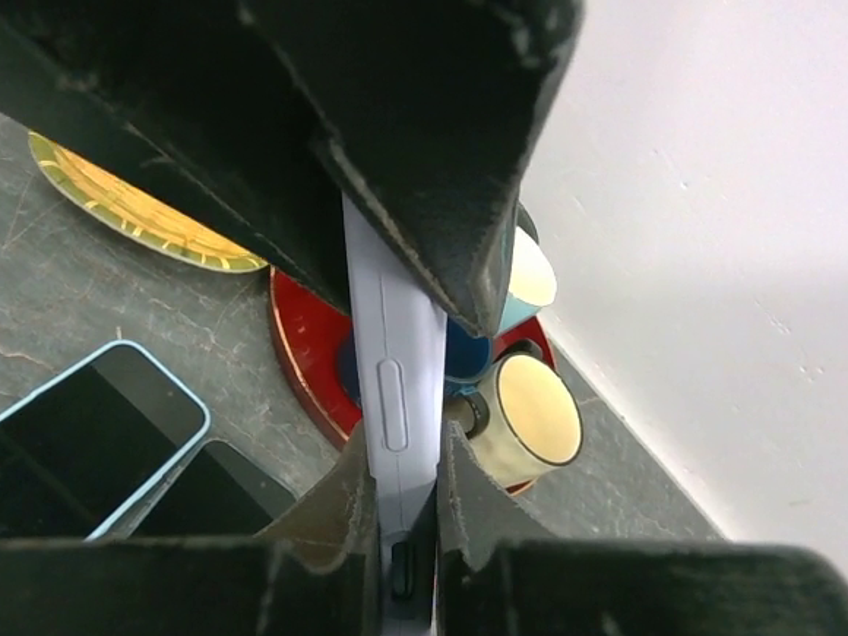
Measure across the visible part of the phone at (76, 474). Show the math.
True size: about 7.7 cm
Edges: (26, 398), (110, 525)
Size in pixels = sqrt((110 - 26)^2 + (525 - 398)^2) = 152 px
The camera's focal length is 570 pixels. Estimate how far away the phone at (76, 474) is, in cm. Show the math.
Distance from the camera = focal length * true size / size in pixels = 570 * 7.7 / 152 = 28.9 cm
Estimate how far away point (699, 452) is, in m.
0.664
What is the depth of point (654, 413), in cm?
66.4
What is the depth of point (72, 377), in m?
0.304
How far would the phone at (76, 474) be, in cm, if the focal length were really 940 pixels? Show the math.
Distance from the camera = focal length * true size / size in pixels = 940 * 7.7 / 152 = 47.6 cm
